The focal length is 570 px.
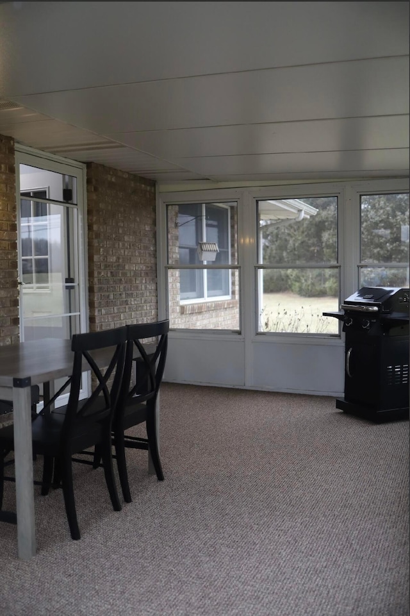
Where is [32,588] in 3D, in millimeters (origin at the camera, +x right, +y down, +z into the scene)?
(-760, 1237, 2527)

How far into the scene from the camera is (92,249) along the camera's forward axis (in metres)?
5.79

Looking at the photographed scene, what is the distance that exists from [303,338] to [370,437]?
1.79 m

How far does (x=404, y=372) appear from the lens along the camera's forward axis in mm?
5238

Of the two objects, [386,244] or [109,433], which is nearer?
[109,433]

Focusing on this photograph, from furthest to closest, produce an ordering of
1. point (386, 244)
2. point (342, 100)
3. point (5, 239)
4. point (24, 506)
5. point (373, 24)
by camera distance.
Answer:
point (386, 244)
point (5, 239)
point (342, 100)
point (24, 506)
point (373, 24)

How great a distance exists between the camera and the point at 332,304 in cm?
632

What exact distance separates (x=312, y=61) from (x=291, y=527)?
7.85ft

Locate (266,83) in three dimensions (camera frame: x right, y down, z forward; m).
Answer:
(0.33, -1.19, 3.03)

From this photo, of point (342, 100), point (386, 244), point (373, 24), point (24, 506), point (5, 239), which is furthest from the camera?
point (386, 244)

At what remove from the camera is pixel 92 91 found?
10.5 ft

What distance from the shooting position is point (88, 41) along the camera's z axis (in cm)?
251

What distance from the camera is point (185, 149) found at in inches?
188

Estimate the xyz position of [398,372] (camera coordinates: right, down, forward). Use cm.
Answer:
(176, 59, 519)

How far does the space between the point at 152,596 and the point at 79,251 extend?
3.88 metres

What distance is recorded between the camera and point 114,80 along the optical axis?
3016 mm

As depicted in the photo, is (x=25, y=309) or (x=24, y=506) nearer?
(x=24, y=506)

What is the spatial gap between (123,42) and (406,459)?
3.38 metres

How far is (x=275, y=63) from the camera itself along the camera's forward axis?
2.73 meters

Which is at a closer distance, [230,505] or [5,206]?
[230,505]

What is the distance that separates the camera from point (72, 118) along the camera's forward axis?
3.81m

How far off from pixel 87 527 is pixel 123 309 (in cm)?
346

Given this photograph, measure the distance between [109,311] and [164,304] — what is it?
1108 millimetres
